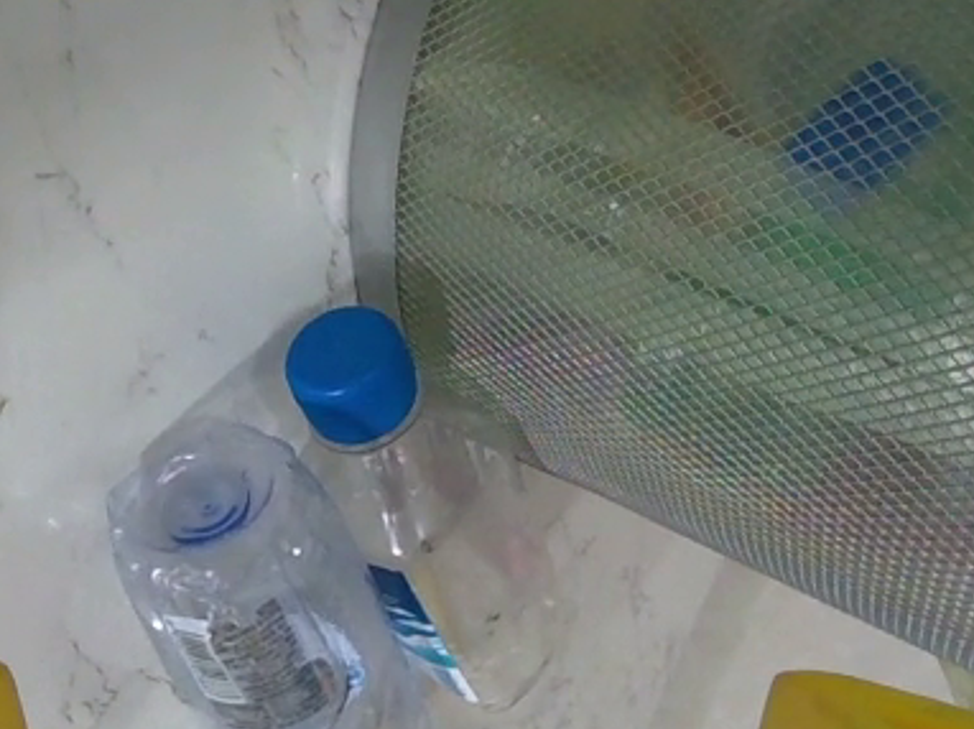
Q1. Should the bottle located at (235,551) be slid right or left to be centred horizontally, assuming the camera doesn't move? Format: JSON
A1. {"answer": "right"}

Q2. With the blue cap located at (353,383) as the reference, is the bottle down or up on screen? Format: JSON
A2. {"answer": "down"}

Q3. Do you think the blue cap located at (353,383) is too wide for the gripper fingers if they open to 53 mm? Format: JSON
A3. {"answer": false}

